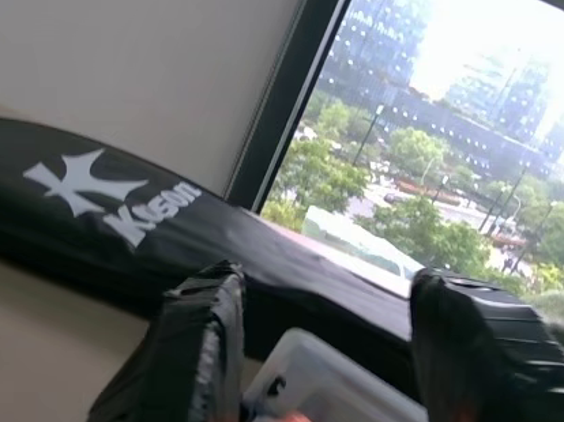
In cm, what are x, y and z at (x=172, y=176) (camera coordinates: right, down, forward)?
(-8.8, -2.8, 43.2)

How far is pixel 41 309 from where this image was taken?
28.3 cm

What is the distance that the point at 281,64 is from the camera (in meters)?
0.716

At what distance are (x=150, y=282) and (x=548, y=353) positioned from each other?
245mm

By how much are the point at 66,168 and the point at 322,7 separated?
0.449 m

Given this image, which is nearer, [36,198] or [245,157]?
[36,198]

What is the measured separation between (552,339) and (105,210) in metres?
0.299

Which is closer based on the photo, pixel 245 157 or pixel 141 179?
pixel 141 179

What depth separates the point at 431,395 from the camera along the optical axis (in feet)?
0.283

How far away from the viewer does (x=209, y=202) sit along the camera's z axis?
413mm

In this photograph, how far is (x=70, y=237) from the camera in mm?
290

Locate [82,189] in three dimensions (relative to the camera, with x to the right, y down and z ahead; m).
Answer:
(-0.129, -0.014, 0.345)

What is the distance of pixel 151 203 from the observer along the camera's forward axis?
366 mm

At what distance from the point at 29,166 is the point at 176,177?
11.8 centimetres

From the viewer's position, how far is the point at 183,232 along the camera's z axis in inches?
13.41

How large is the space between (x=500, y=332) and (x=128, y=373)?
0.156ft

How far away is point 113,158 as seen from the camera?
1.349 ft

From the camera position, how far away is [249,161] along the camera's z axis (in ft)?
2.522

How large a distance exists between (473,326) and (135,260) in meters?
0.243

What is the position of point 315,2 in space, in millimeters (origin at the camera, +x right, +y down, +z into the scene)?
(41, -262, 690)
